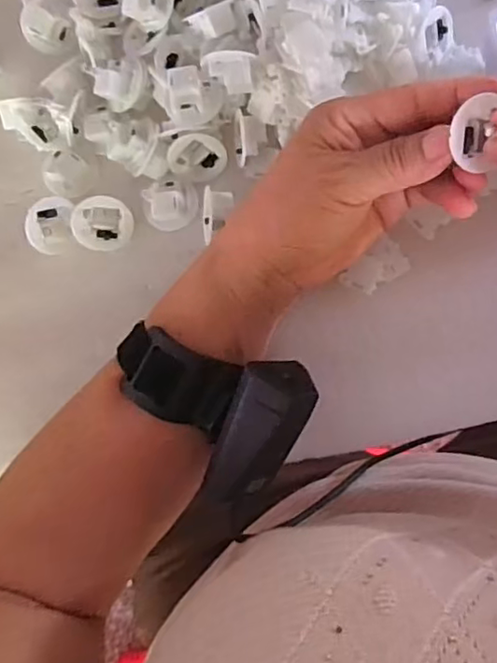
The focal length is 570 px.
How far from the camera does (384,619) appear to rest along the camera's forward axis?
202 mm

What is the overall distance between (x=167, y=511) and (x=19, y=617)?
0.248ft

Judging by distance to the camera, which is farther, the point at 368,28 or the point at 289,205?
the point at 368,28

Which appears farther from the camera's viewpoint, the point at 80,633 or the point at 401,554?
the point at 80,633

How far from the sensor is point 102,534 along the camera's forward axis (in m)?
0.300

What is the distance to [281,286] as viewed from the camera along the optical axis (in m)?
0.281

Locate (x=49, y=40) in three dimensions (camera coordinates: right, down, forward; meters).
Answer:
(-0.120, -0.181, 0.361)

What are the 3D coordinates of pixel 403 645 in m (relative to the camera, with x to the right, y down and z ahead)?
(0.053, 0.103, 0.195)

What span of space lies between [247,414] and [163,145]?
0.537 ft

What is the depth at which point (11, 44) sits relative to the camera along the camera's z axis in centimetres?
37.9

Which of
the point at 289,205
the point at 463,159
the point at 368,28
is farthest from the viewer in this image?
the point at 368,28

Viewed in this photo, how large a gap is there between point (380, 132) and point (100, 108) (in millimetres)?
185

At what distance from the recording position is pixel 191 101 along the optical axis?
1.005ft

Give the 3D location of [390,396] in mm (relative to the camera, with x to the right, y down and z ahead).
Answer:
(80, 35, 313)

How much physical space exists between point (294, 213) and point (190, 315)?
7.0cm

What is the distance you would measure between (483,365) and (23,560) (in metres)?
0.242

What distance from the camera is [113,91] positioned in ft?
1.074

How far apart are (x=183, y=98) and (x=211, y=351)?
138 millimetres

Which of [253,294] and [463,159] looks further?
[253,294]

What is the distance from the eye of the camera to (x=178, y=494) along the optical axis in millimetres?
319

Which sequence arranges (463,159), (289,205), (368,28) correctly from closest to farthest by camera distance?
1. (463,159)
2. (289,205)
3. (368,28)

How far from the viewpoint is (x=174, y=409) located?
0.931ft

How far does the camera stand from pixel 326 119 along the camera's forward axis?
250 millimetres
